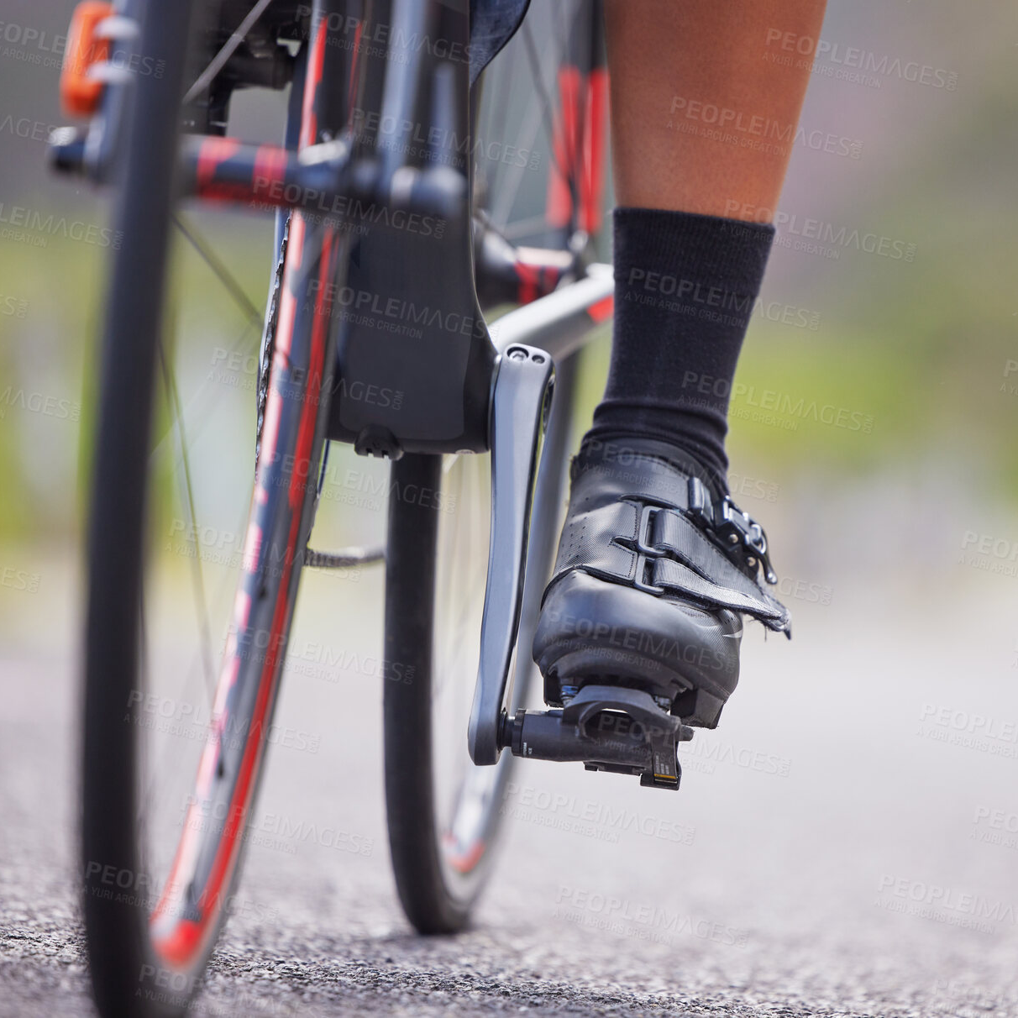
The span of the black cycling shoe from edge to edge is 0.10 metres.
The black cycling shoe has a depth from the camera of 0.90 metres.
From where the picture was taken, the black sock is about 0.98 metres away.
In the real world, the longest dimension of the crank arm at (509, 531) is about 0.19 metres.
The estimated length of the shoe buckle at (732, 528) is 0.06 metres.
